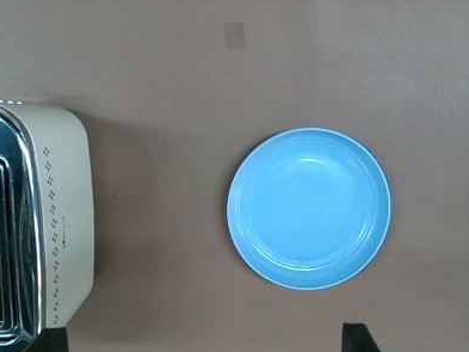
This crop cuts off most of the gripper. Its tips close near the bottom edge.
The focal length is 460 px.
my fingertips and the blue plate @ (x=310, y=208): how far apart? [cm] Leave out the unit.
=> 42
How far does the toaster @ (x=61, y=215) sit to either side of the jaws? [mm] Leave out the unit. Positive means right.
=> -159
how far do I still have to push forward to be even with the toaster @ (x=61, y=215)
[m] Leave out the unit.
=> 0.28
